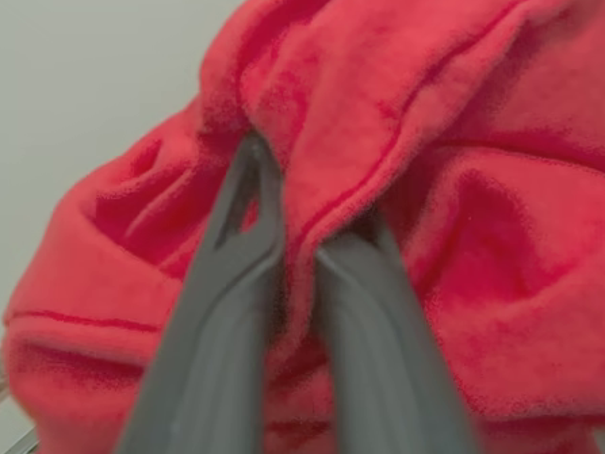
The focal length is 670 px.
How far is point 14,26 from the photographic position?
567 millimetres

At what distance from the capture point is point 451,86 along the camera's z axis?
0.298 feet

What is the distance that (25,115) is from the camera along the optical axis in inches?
23.81

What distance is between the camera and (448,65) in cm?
9.2

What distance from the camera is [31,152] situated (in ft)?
2.040

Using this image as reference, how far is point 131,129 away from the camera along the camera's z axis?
68.6cm

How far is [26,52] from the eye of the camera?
58.2 centimetres
